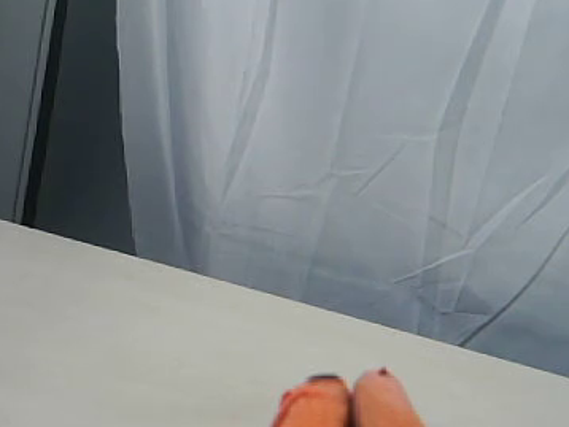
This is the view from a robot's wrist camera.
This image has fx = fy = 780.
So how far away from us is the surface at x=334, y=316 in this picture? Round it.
70 cm.
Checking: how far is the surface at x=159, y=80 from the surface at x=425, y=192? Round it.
28 cm.
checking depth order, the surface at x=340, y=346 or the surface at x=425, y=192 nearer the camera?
The surface at x=340, y=346.
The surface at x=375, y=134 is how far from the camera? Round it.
75 cm.
